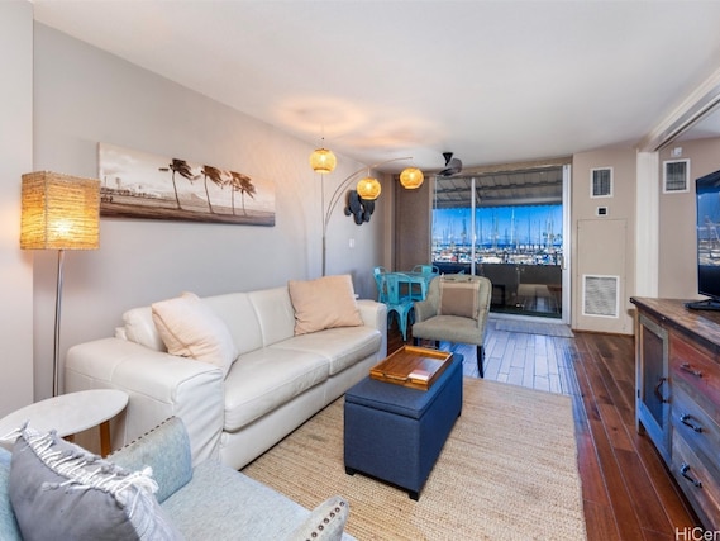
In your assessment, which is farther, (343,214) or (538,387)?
(343,214)

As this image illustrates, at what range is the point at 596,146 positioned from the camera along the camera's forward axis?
4.41m

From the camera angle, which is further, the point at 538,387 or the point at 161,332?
the point at 538,387

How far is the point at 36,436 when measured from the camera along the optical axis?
2.50 ft

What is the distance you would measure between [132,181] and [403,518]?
8.36 ft

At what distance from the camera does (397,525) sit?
1.54 metres

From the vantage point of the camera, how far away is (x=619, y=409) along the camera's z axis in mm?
2537

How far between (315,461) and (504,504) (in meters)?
1.00

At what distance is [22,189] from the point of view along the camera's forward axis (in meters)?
1.86

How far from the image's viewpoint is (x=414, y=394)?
1.82 meters

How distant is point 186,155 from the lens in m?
2.79

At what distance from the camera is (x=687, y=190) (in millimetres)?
4167

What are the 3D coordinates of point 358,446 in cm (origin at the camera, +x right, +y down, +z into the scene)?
(0, 91, 182)

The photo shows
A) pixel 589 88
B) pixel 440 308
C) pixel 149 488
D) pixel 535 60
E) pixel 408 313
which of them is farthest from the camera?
pixel 408 313

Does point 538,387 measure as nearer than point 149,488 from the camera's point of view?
No

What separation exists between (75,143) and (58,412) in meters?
1.56

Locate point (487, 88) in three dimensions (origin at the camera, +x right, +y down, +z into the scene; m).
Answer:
(1.01, -1.43, 2.73)

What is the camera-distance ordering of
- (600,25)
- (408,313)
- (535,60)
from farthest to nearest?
1. (408,313)
2. (535,60)
3. (600,25)

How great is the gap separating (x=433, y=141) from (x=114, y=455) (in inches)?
158

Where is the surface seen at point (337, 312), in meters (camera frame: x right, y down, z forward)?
(-0.19, 0.37, 3.12)

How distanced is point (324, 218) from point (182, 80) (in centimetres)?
213

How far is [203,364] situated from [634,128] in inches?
184

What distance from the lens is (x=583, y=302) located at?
4.82m
